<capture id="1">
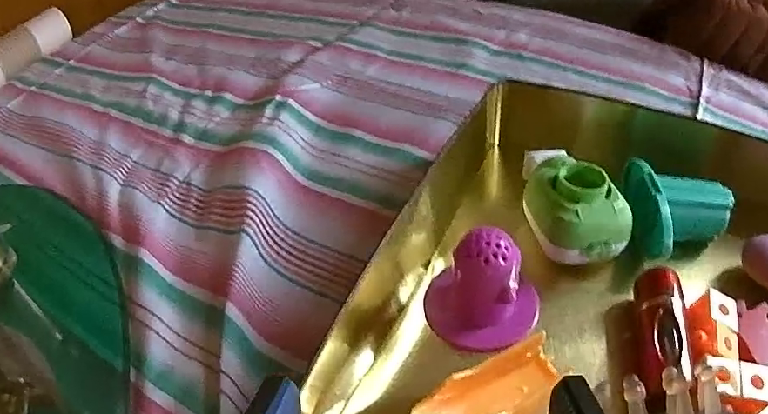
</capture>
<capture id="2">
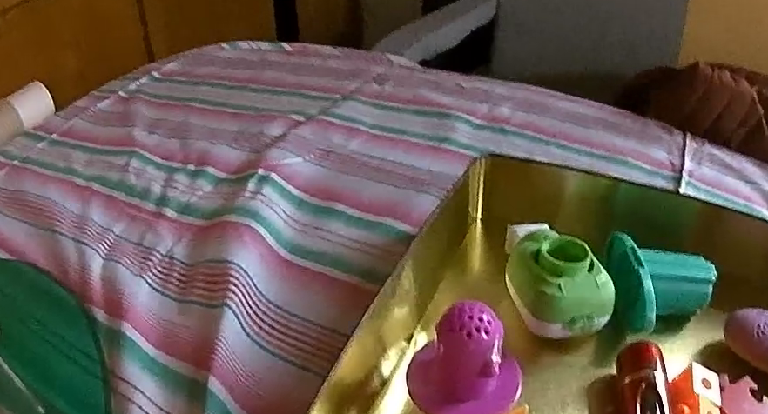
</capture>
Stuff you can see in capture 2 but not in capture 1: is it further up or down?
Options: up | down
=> up
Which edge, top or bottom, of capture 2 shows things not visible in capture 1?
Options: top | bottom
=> top
